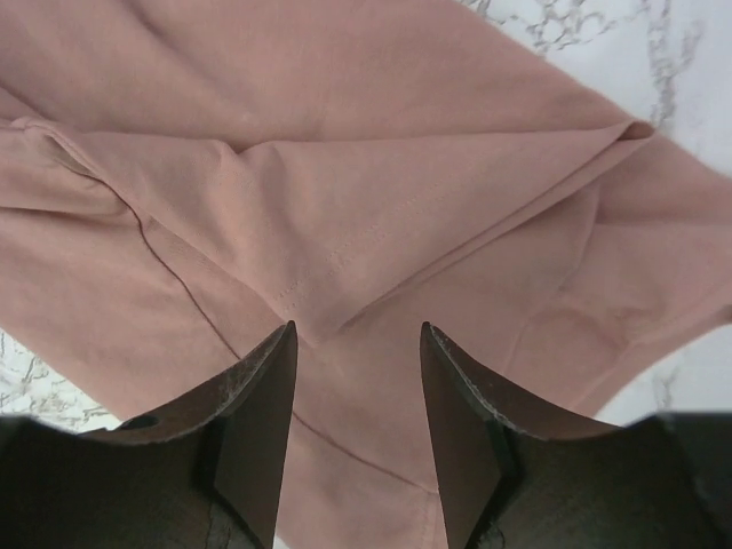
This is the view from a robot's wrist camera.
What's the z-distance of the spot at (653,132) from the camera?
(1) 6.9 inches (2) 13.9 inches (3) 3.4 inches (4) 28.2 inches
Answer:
(1) 6.9 inches
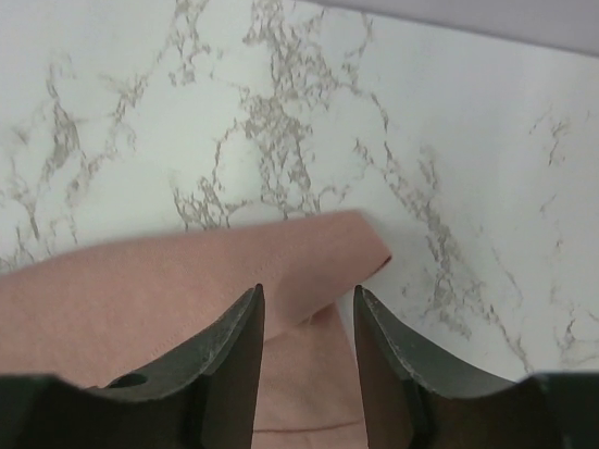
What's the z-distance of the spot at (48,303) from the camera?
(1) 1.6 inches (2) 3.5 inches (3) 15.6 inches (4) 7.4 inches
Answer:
(4) 7.4 inches
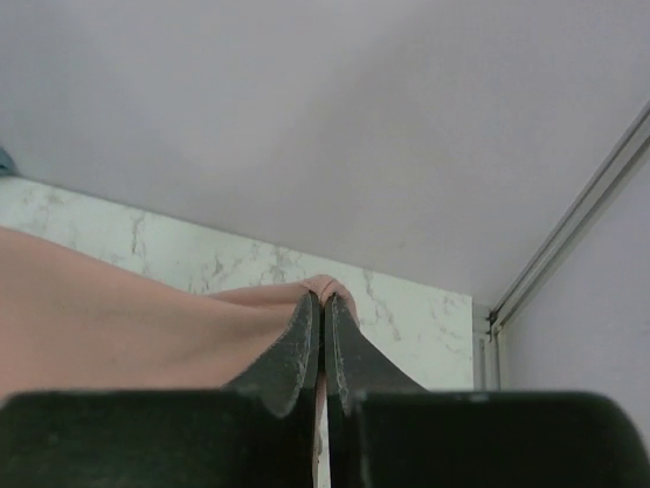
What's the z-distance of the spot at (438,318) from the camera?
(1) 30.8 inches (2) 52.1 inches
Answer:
(1) 30.8 inches
